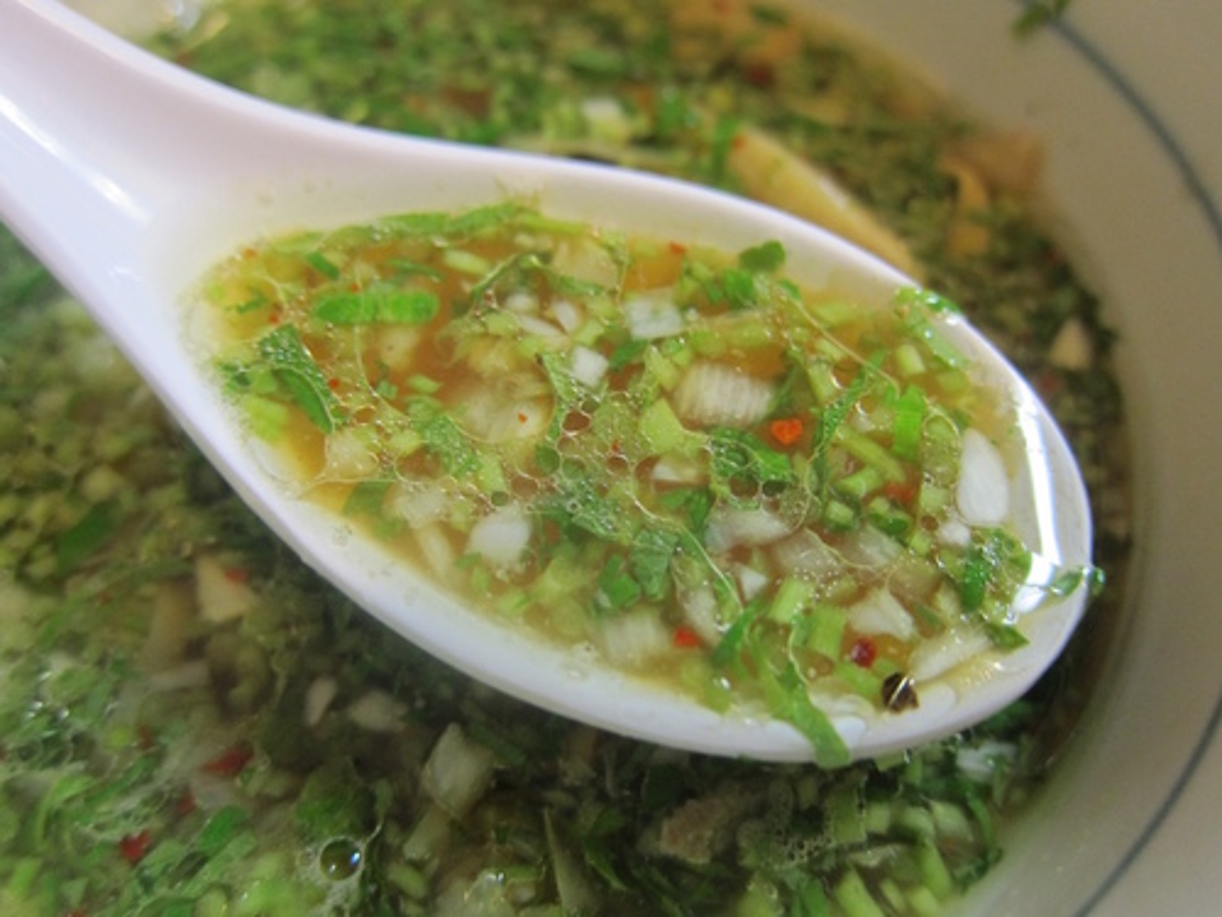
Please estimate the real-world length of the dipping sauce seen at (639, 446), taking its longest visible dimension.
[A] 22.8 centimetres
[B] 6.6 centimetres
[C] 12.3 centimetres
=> [B]
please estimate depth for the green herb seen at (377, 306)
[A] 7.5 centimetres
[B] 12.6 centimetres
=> [B]
